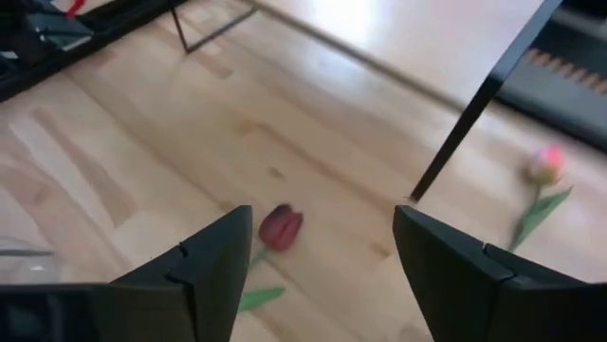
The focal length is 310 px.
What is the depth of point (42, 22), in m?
0.418
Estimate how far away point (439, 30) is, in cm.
50.2
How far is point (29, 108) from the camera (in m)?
0.411
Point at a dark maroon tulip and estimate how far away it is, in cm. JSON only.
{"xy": [281, 224], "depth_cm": 29.5}
